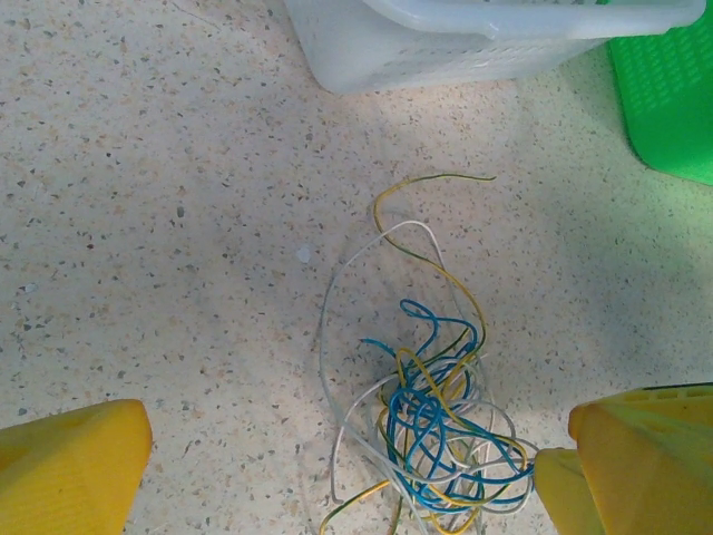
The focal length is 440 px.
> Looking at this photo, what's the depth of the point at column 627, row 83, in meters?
0.373 meters
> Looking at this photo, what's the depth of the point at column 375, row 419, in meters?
0.218 meters
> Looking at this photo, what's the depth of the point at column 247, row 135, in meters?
0.233 meters
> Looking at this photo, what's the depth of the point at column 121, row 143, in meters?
0.205 meters
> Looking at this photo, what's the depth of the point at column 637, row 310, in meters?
0.322 meters
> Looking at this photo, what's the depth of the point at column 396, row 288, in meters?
0.244 meters
